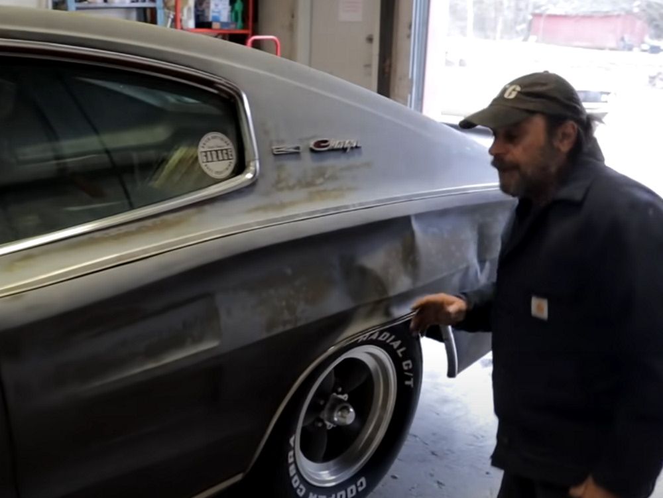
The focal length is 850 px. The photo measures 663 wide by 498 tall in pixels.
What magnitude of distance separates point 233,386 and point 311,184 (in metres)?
0.61

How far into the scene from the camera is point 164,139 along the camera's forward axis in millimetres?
2148

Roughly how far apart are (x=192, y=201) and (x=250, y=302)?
287mm

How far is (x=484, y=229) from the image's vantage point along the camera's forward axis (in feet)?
9.41

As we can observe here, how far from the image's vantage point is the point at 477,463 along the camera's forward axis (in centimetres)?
317

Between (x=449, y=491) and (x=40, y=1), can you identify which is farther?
(x=40, y=1)

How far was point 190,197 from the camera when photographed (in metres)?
2.09

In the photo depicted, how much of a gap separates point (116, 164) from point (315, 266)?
1.91 feet

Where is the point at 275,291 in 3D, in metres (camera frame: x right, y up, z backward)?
(-0.14, -0.11, -2.16)

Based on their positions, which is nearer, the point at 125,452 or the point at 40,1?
the point at 125,452

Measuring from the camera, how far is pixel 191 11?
6.54m

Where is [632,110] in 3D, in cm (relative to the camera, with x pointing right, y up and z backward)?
(210, 96, -590)

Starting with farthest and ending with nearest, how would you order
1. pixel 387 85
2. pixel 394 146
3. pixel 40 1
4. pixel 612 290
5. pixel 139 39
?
1. pixel 387 85
2. pixel 40 1
3. pixel 394 146
4. pixel 139 39
5. pixel 612 290

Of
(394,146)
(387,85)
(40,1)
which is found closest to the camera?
(394,146)

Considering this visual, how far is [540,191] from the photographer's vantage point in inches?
69.2

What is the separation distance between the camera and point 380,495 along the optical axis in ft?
9.64

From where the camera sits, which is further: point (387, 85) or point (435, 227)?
point (387, 85)

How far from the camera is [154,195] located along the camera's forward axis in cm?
206

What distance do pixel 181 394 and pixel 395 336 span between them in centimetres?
84

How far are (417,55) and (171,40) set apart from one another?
461 cm

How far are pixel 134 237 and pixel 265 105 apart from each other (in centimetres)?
58

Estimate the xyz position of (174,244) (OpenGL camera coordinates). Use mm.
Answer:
(-360, 11, -1940)

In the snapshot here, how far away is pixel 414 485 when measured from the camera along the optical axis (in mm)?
3008
